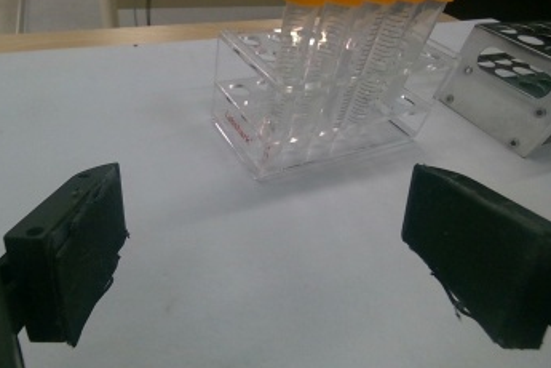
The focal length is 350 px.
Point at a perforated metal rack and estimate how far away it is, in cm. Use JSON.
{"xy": [503, 88], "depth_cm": 29.1}
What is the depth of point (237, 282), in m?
0.178
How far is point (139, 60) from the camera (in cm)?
34.7
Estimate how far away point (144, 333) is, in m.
0.155
